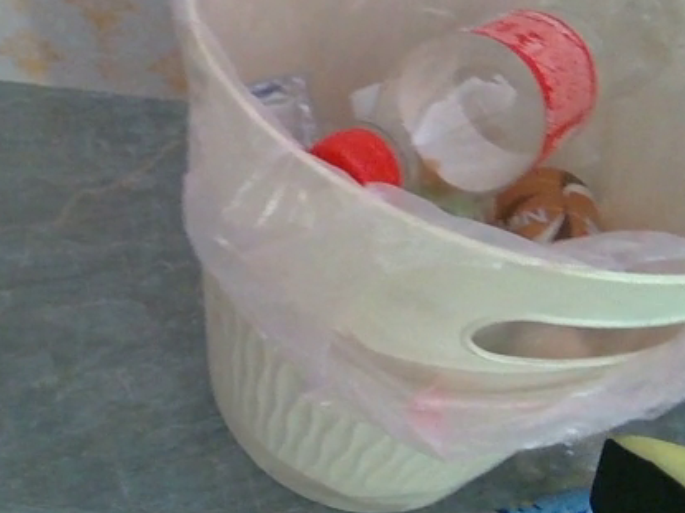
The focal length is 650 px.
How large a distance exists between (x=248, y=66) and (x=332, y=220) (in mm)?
217

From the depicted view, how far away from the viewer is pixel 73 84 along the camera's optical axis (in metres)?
0.599

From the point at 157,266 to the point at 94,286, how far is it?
51mm

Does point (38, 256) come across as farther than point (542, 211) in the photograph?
Yes

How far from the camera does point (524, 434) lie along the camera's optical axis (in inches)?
9.14

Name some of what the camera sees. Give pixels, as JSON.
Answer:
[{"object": "bin wall", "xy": [322, 413]}]

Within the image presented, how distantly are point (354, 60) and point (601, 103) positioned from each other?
14.8 cm

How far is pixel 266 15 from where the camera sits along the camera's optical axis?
14.03 inches

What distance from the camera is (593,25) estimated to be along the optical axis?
36.3cm

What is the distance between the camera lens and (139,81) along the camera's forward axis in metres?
0.599

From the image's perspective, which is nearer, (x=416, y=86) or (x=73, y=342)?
(x=416, y=86)

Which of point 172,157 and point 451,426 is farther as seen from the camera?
point 172,157

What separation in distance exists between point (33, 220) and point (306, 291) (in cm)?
39.0

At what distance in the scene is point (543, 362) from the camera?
0.233 metres

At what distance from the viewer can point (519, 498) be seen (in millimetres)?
452

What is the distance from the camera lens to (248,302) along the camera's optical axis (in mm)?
213

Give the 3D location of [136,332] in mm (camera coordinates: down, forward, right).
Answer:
(56, 465, -152)

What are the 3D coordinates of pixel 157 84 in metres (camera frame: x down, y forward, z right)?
(-0.166, 0.604, -0.178)
